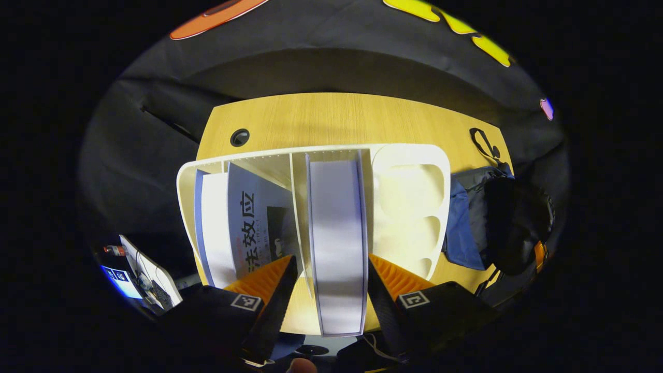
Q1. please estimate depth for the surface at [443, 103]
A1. 34.8cm, roughly.

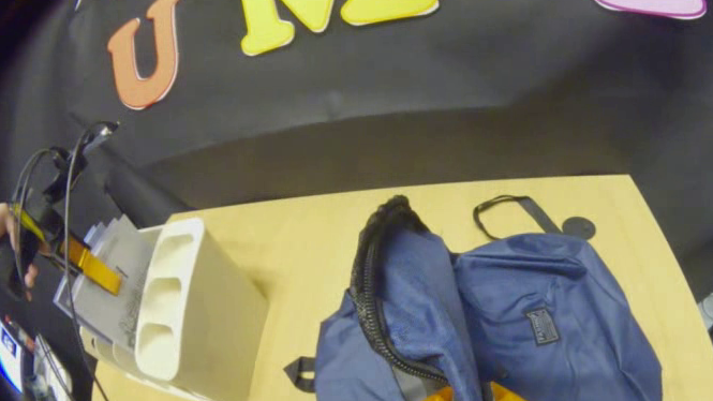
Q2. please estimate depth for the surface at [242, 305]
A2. 49.2cm, roughly.

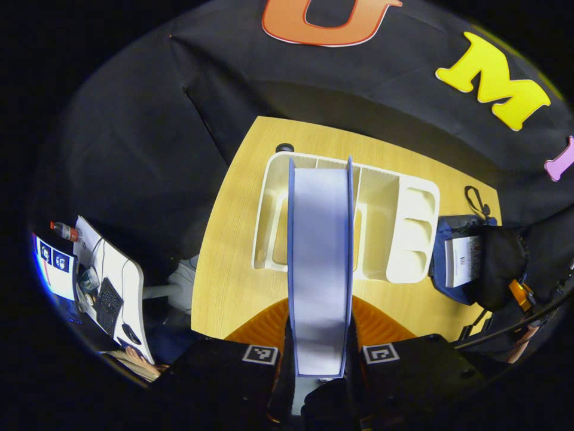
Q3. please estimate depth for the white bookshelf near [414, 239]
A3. 29.2cm, roughly.

